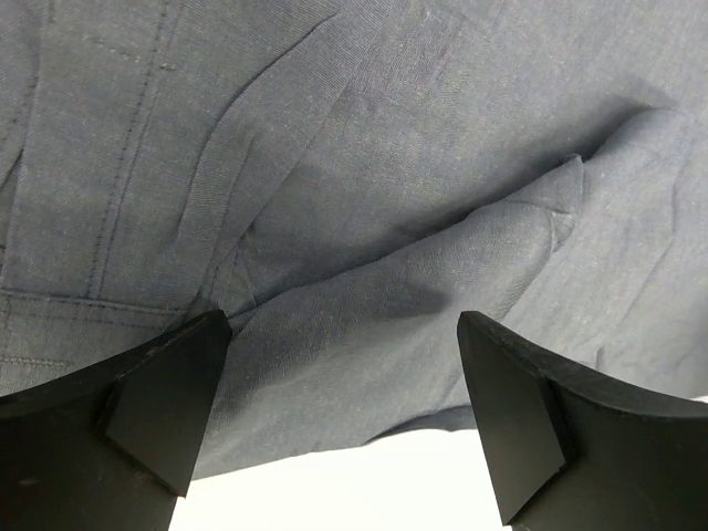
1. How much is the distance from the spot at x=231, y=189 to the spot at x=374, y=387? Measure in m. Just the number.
0.096
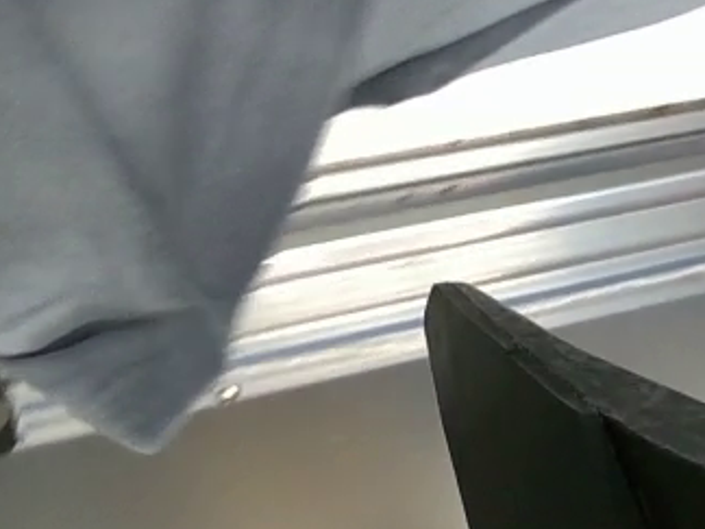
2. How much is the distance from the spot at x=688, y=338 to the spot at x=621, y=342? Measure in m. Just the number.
0.047
